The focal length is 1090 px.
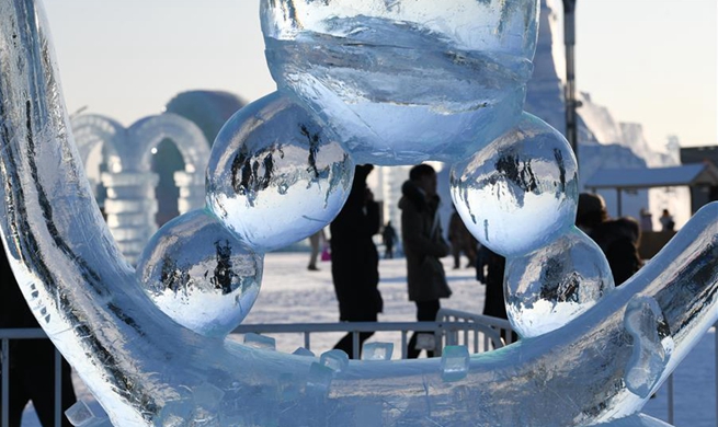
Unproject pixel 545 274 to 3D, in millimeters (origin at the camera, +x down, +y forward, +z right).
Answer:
(67, 1213, 207)

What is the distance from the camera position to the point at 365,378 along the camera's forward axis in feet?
3.80

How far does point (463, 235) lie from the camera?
15.3 meters

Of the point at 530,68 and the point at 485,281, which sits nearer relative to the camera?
the point at 530,68

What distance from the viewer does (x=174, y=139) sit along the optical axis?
2478 cm

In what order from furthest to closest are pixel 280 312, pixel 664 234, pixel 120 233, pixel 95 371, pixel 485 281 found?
pixel 120 233 → pixel 664 234 → pixel 280 312 → pixel 485 281 → pixel 95 371

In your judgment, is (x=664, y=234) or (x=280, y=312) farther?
(x=664, y=234)

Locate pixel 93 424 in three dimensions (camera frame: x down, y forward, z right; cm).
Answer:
(23, 119, -29)

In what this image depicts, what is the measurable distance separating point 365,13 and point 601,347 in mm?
431

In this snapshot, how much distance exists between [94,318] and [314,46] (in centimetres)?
36

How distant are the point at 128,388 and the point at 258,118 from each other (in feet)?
1.01

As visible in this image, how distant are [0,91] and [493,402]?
59 cm

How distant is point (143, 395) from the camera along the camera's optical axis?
43.6 inches

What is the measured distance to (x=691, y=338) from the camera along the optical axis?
118 cm

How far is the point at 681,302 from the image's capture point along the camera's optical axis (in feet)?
3.84

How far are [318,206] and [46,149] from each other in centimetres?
28

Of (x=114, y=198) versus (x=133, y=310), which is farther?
(x=114, y=198)

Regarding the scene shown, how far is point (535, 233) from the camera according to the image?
120 centimetres

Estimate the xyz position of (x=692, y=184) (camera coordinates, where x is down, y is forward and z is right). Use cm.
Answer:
(-50, 1877, 571)

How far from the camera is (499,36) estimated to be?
1.15 metres

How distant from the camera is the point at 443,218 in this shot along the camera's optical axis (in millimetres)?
34312

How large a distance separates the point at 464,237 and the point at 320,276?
2.58 m

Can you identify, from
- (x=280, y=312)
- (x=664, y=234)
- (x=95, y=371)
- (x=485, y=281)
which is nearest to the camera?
(x=95, y=371)
